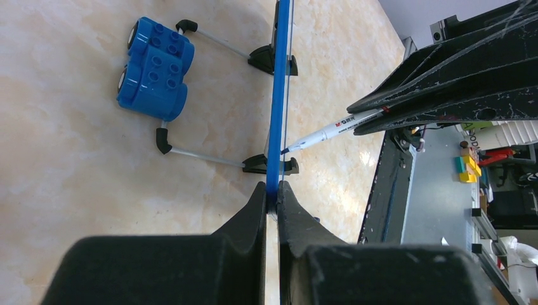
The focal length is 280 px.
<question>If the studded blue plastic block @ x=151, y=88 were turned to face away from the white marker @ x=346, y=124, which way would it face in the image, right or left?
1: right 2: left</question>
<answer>2</answer>
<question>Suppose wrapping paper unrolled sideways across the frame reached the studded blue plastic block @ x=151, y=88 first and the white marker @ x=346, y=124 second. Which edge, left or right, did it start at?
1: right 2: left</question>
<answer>2</answer>
